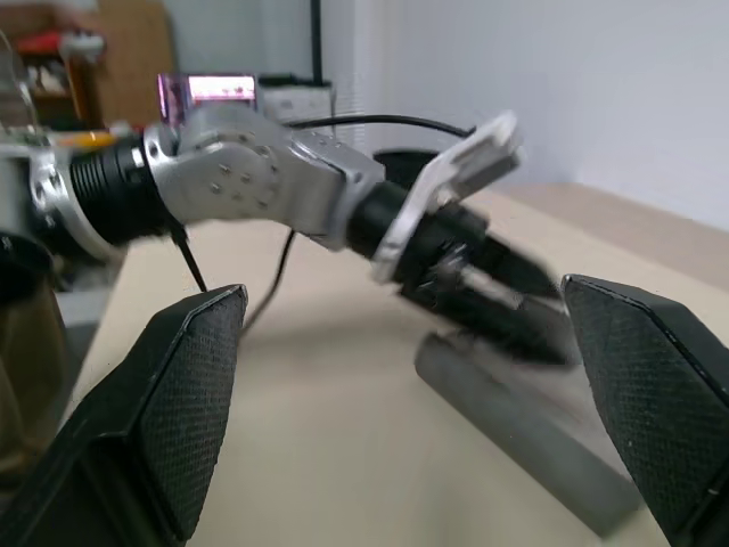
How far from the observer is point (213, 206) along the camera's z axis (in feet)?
0.814

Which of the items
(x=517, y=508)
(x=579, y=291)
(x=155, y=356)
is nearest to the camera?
(x=155, y=356)

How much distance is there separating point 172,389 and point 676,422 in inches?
2.89

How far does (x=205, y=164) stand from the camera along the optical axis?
0.760 ft

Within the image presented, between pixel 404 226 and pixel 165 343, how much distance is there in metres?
0.184

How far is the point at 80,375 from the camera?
0.317 m

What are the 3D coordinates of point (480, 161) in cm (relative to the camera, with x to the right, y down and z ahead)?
(6.4, -5.9, 24.1)

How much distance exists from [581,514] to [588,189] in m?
0.716

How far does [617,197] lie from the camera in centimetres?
75.6

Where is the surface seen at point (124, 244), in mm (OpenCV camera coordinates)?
(-133, -15, 252)

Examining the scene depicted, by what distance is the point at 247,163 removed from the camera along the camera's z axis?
23.5cm

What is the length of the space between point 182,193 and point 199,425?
19.2 cm

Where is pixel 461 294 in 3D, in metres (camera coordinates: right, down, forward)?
(0.056, 0.013, 0.249)

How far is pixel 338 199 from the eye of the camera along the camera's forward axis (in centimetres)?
25.4

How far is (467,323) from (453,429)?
0.066m

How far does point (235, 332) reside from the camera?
0.093 metres

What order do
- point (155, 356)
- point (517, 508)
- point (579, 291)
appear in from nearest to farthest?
point (155, 356) < point (579, 291) < point (517, 508)

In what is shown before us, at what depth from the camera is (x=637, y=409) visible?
7.4 cm

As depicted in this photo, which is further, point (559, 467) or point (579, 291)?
point (559, 467)

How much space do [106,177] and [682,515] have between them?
0.260m

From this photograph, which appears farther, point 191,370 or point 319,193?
point 319,193

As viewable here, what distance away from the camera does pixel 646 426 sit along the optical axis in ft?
0.235
